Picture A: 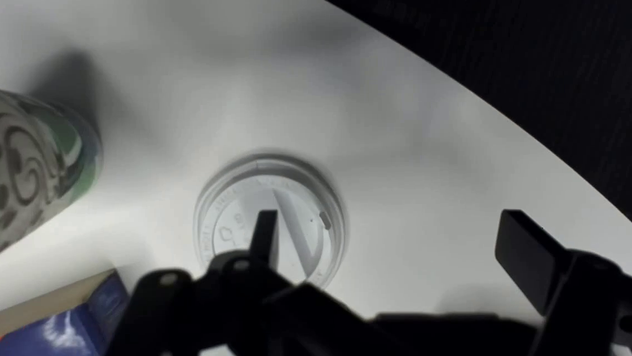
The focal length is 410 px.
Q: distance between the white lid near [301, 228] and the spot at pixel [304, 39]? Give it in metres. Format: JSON {"result_m": 0.108}
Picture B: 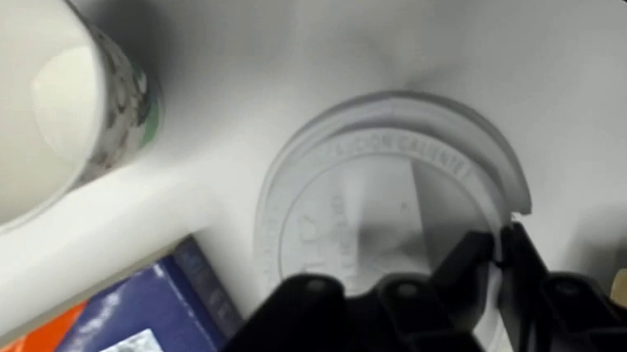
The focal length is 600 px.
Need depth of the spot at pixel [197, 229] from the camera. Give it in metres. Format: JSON {"result_m": 0.309}
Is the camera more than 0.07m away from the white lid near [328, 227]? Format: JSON {"result": true}
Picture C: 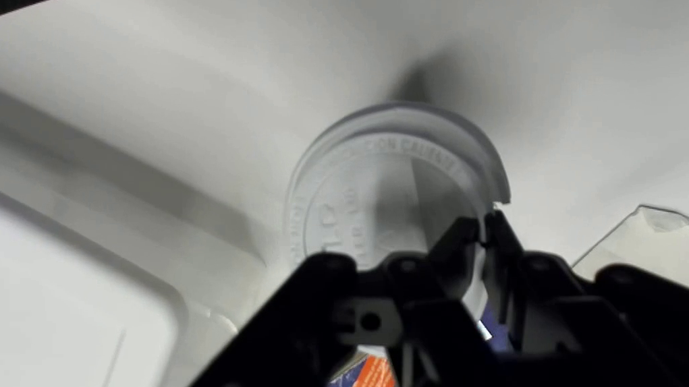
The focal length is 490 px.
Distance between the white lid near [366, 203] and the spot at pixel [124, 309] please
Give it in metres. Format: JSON {"result_m": 0.132}
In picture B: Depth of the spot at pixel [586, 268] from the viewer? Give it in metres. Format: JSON {"result_m": 0.311}
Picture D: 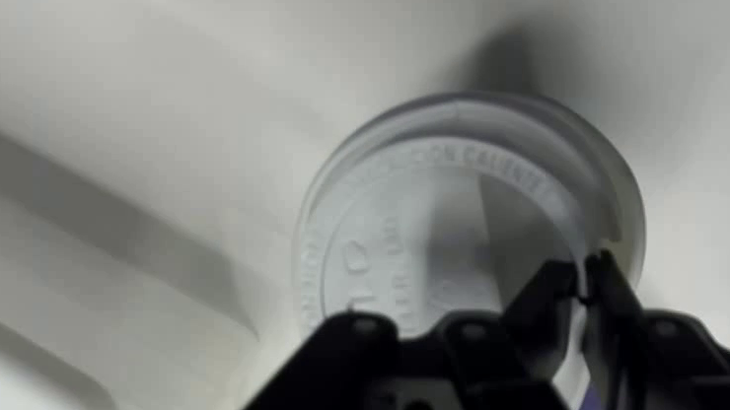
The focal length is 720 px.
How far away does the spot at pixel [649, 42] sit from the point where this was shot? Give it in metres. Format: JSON {"result_m": 0.274}
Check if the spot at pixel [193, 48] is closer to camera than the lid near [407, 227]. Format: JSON {"result": false}
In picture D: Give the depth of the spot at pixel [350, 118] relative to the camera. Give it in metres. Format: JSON {"result_m": 0.300}
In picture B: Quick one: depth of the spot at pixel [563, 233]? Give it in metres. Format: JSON {"result_m": 0.310}
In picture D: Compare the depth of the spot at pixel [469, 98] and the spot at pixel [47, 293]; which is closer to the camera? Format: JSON {"result": "spot at pixel [469, 98]"}
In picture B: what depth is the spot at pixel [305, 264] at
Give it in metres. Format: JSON {"result_m": 0.191}
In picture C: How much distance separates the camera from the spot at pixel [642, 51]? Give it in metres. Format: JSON {"result_m": 0.295}
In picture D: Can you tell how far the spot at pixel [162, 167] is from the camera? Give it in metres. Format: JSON {"result_m": 0.319}
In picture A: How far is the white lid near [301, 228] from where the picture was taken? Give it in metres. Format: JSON {"result_m": 0.239}
